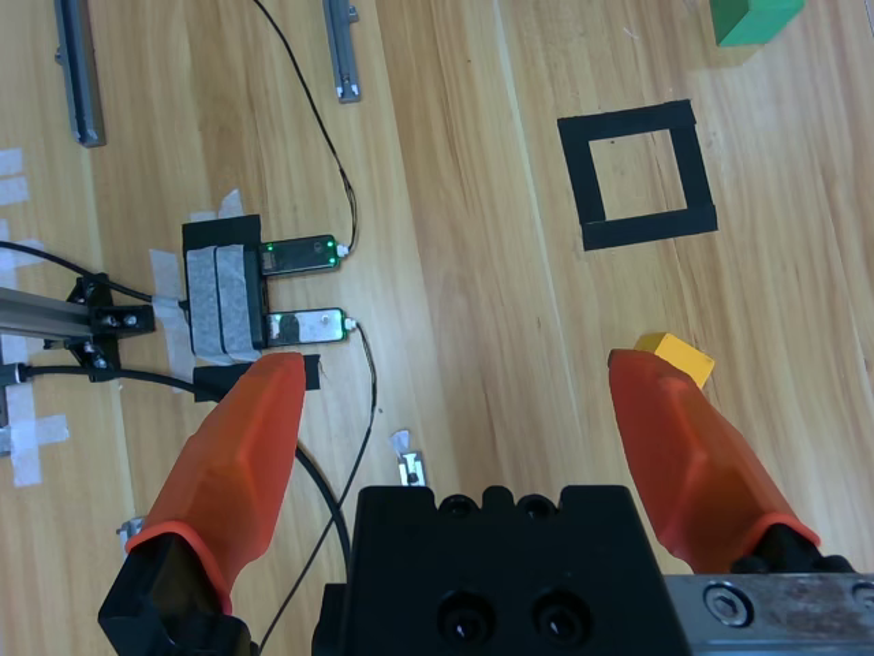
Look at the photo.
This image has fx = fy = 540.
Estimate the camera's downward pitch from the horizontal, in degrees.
Roughly 84 deg

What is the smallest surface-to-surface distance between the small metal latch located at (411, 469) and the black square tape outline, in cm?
Roughly 18.9 centimeters

